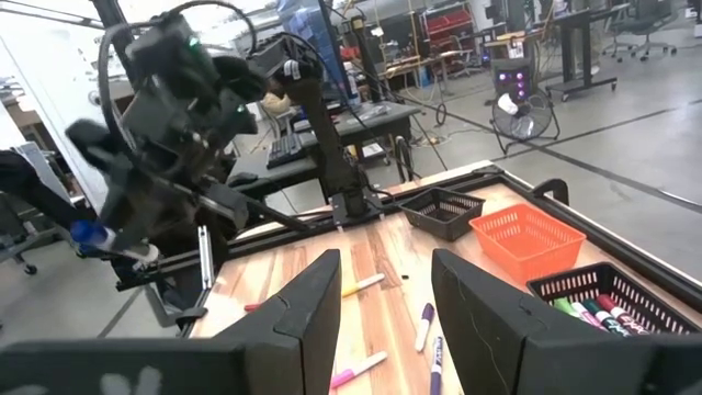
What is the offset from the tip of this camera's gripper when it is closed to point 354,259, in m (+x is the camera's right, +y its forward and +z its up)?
(-0.005, 0.630, -0.106)

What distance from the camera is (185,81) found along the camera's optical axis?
350 millimetres

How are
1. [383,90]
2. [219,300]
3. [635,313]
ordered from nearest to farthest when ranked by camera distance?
1. [635,313]
2. [219,300]
3. [383,90]

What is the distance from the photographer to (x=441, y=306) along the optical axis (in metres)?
0.097

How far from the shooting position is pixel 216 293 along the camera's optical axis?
767mm

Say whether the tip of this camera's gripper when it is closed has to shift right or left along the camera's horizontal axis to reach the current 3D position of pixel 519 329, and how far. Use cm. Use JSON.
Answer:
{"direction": "right", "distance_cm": 1.8}

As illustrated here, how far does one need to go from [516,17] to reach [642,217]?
3.170 metres

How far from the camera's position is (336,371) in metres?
0.485

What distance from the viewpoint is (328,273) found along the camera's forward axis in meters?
0.087

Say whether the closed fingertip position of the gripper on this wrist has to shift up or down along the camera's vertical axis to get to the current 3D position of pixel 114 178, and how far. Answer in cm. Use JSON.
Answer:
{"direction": "up", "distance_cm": 3.8}

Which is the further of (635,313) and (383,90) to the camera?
(383,90)

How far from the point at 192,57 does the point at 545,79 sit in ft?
15.458

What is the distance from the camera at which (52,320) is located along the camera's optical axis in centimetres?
267.5

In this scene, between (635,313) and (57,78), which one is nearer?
(635,313)

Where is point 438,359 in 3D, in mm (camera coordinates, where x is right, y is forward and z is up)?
(109, 450, -203)

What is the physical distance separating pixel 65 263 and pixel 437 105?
477.3 cm

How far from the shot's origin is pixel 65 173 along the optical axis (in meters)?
3.793

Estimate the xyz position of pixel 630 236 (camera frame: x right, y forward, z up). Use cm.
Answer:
(144.3, 183.1, -19.4)

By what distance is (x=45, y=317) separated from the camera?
2740mm

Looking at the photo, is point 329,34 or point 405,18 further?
point 405,18

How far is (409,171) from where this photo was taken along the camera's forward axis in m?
1.740

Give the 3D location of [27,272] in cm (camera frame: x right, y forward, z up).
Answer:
(-347.2, 378.5, -78.8)

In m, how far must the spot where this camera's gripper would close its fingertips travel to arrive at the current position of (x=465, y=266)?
0.026

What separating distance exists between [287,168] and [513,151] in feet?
8.750

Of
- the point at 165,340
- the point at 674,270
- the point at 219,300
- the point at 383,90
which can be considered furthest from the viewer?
the point at 383,90

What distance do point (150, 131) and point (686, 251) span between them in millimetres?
2194

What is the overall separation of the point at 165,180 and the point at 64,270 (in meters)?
4.364
